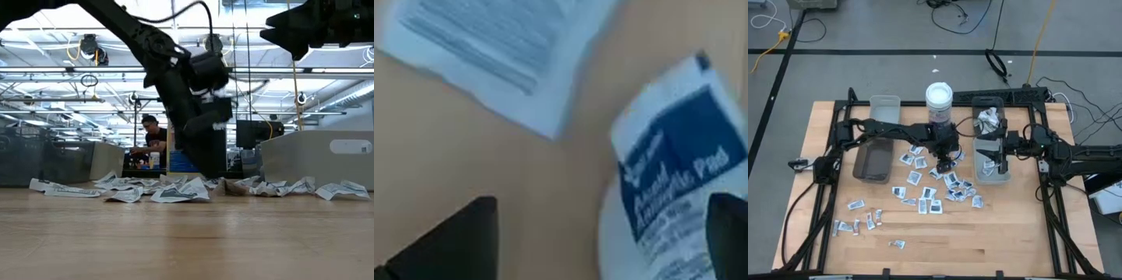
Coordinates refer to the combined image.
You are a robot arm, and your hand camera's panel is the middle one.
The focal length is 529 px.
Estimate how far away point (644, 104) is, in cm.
11.7
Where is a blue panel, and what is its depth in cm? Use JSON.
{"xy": [690, 142], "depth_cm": 11.6}
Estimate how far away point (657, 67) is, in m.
0.121
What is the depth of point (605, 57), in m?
0.121
